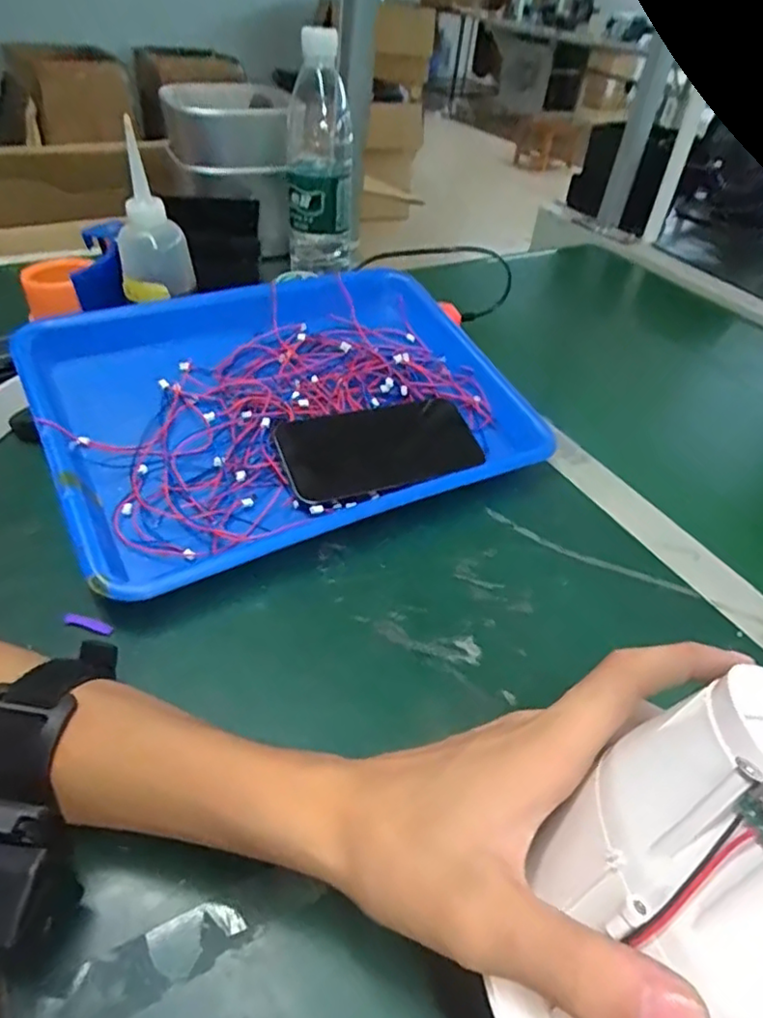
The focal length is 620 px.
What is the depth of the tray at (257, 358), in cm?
45.9
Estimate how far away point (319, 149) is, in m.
0.586
